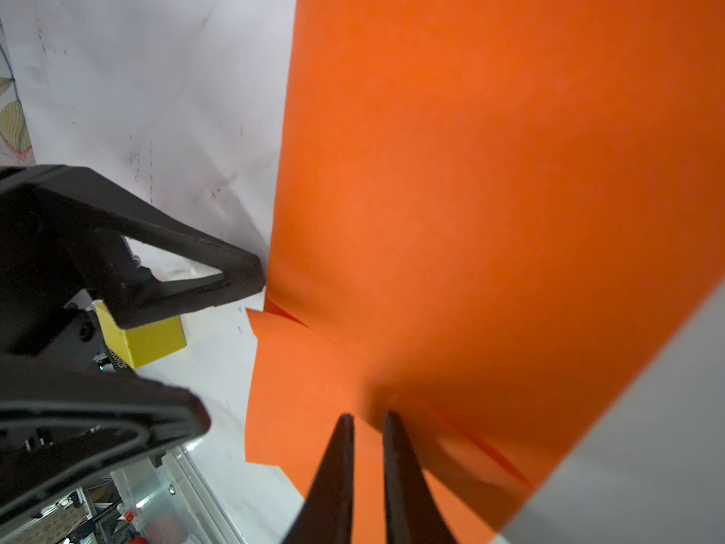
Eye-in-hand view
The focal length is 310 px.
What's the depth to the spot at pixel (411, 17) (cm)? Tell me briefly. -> 6.0 centimeters.
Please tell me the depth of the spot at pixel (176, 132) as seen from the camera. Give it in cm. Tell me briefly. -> It's about 13.9 centimeters away.
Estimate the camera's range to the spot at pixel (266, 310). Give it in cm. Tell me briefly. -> Roughly 12.8 centimeters from the viewpoint.
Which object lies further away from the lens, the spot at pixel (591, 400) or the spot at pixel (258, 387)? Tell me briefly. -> The more distant is the spot at pixel (258, 387).
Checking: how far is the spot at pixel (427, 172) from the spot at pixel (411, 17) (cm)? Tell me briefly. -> Just about 2.9 centimeters.
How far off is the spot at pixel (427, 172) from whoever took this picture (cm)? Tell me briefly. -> Around 6.8 centimeters.
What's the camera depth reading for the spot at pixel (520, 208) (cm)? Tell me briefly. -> I'd say 6.0 centimeters.
